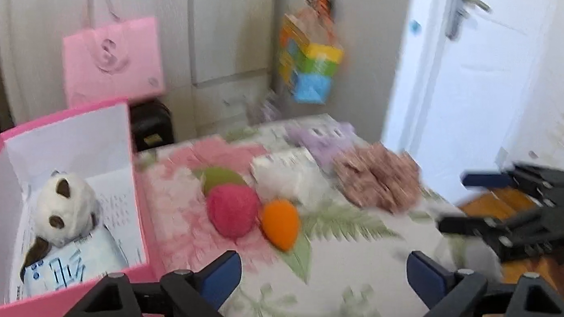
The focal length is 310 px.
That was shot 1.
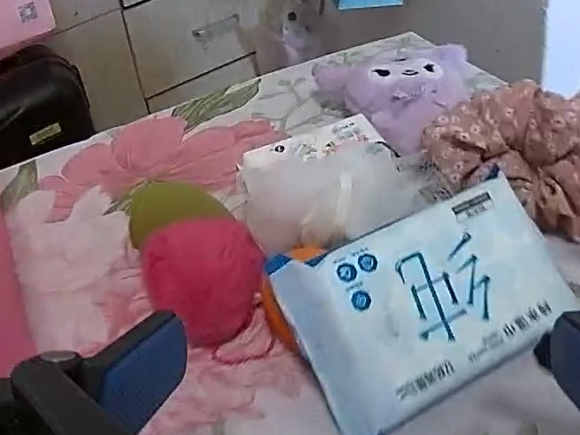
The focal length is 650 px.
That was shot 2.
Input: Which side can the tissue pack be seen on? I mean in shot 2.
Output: Right.
